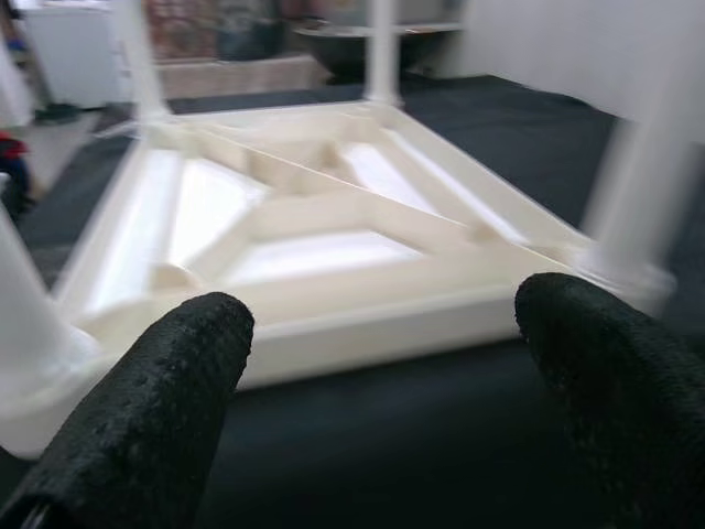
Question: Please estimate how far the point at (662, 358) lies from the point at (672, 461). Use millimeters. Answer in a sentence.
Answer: The real-world distance between the point at (662, 358) and the point at (672, 461) is approximately 14 millimeters.

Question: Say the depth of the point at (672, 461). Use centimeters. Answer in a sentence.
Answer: The point at (672, 461) appears at a camera distance of 5.9 centimeters.

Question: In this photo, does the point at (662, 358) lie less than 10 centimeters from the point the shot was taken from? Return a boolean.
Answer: true

